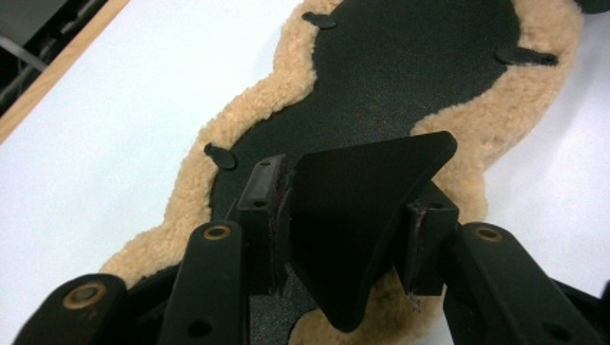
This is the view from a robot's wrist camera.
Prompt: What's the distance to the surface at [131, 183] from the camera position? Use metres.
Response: Approx. 0.205 m.

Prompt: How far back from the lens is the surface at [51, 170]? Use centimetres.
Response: Approx. 24.1 cm.

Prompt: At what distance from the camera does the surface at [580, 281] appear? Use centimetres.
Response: Approx. 11.1 cm.

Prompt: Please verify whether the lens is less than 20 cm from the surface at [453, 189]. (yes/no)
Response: Yes.

